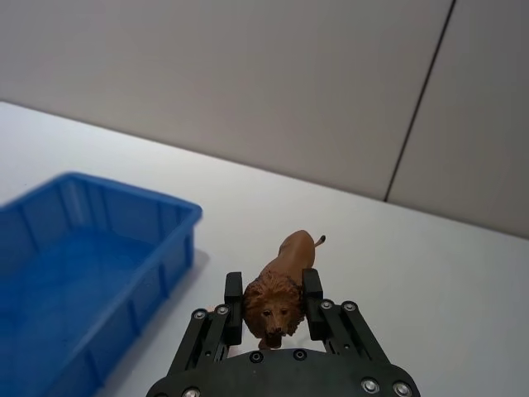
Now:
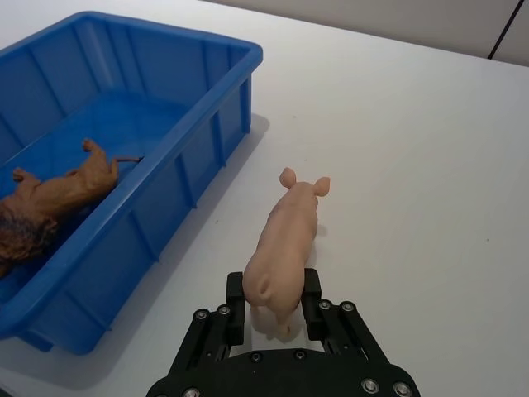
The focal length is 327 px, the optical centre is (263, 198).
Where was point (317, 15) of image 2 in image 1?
[257, 162]
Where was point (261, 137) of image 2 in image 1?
[202, 270]
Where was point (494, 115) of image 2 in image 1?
[383, 249]
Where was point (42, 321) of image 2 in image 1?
out of view
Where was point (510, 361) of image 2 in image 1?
out of view
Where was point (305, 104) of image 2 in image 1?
[239, 241]
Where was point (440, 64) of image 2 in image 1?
[347, 205]
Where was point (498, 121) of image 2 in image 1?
[385, 254]
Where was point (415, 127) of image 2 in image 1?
[323, 260]
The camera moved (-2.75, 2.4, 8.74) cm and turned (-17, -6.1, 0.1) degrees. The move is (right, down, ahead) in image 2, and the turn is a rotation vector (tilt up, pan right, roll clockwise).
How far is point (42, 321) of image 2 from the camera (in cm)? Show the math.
In image 1: out of view, so can't triangulate
Depth by eye ≈ 12.9 cm
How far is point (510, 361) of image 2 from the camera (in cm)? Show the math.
In image 1: out of view, so can't triangulate
Depth by eye ≈ 17.4 cm
